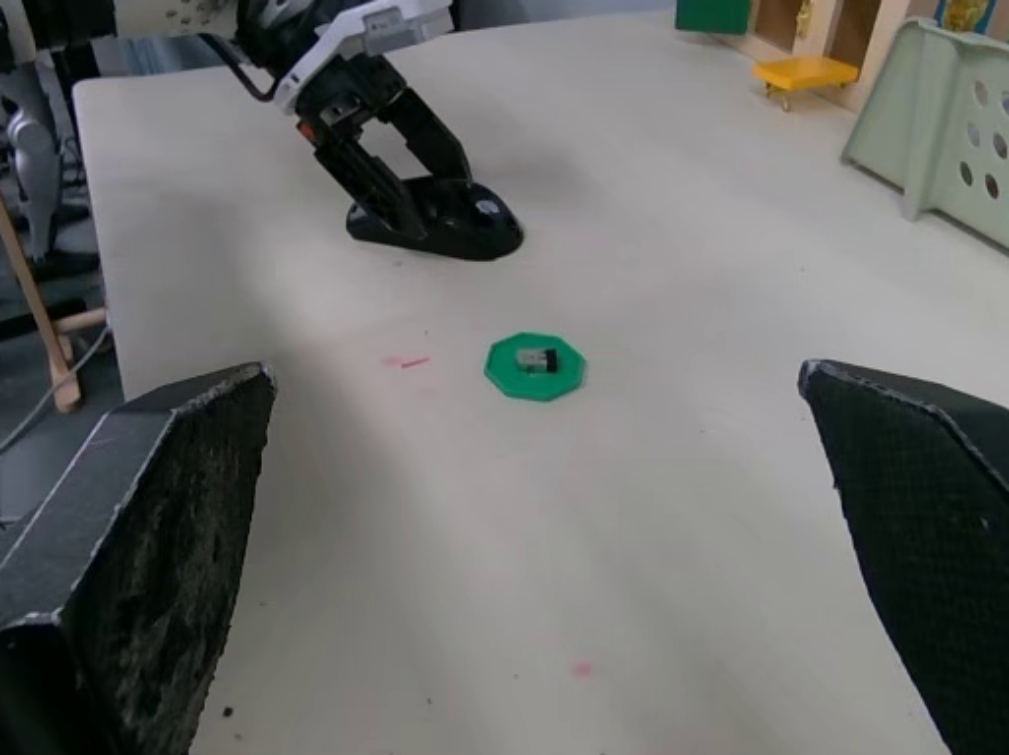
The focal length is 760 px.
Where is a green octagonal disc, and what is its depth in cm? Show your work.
Pixel: (524, 384)
Endpoints: (486, 366), (585, 366)
Size in pixels = 585 - 486 = 99 px
Real size ≈ 4.7 cm
Depth = focal length × real size / size in pixels = 760 × 4.7 / 99 = 36.1 cm
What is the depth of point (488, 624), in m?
0.26
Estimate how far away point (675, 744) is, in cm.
23.0
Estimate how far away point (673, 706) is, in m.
0.24
